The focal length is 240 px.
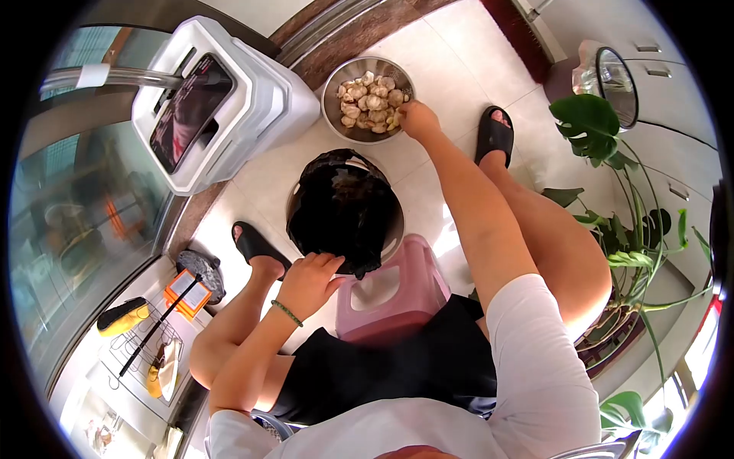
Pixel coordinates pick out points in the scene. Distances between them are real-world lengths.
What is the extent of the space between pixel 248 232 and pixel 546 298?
816 mm

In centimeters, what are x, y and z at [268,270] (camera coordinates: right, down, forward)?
(-32.1, 10.2, 69.0)

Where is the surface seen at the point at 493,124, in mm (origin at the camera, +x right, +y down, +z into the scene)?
(343, -314, 528)

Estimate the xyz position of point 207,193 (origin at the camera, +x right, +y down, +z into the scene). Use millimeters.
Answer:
(-585, -162, 691)

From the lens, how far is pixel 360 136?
622 millimetres

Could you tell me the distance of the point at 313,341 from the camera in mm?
521

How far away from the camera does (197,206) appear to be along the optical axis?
71.7 cm

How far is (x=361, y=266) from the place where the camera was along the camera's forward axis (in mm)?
467

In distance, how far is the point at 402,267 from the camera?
0.643 m

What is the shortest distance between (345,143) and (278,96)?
0.412 m

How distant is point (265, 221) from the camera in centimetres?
74.7

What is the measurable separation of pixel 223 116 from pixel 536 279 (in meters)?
0.390

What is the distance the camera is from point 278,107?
286 millimetres

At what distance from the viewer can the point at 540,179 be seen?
0.641 metres

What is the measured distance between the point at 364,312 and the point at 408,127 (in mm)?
457

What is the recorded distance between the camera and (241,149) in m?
0.239

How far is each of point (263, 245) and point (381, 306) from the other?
1.563 ft
